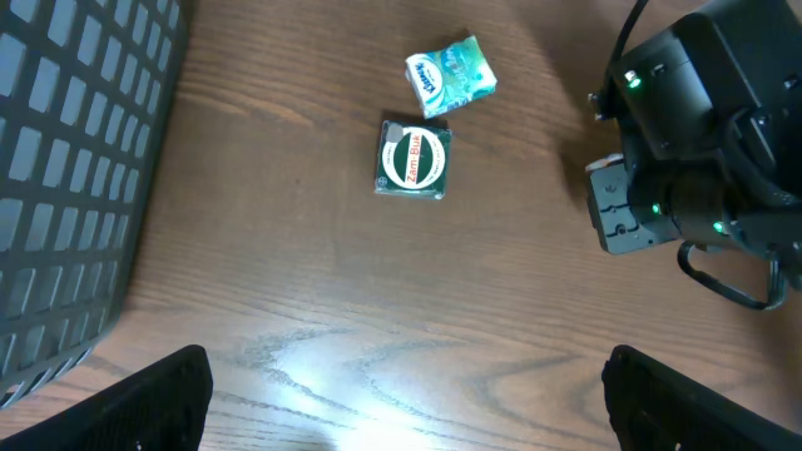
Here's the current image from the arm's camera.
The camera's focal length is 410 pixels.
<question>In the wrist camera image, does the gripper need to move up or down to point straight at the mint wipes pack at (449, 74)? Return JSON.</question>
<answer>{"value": "up"}</answer>
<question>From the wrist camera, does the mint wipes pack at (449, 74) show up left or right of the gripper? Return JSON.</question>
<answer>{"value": "right"}</answer>
